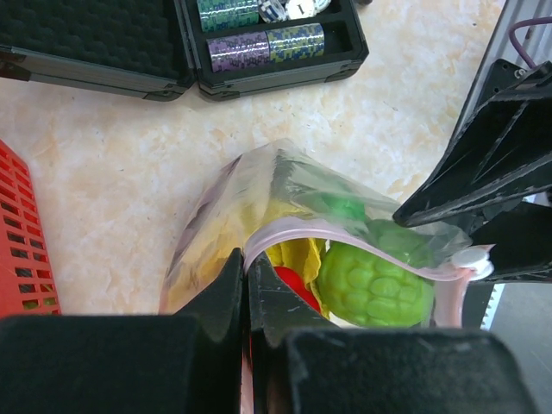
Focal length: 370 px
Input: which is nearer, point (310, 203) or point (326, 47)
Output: point (310, 203)
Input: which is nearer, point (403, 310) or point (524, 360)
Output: point (403, 310)
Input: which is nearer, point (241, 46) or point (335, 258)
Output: point (335, 258)
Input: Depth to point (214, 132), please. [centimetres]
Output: 46.7 cm
